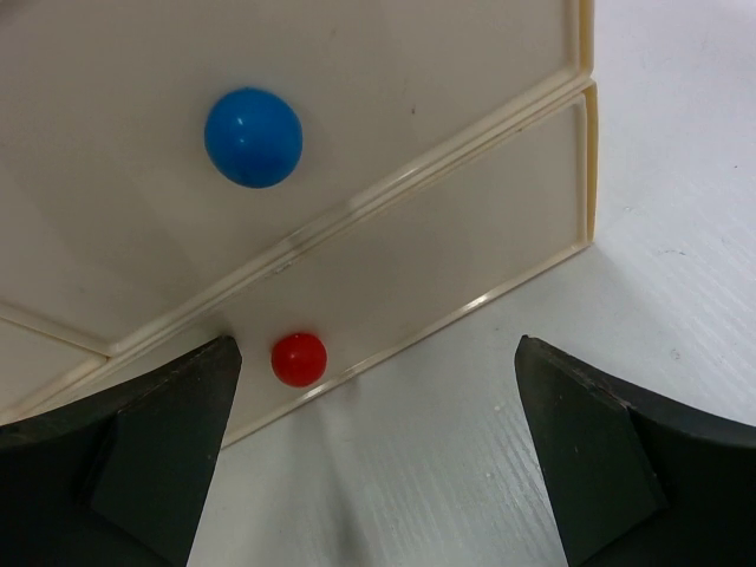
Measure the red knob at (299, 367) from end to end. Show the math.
Real size ≈ 1.9 cm
Opposite edges: (299, 332), (299, 388)
Size in the image = 388 - 332 = 56 px
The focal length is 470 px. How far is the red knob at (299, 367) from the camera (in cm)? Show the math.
Depth = focal length * real size / size in the image = 470 * 1.9 / 56 = 15.9 cm
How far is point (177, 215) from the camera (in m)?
0.105
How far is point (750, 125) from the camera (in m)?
0.177
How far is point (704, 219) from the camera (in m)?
0.167
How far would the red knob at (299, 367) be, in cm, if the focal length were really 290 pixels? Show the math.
Depth = focal length * real size / size in the image = 290 * 1.9 / 56 = 9.8 cm
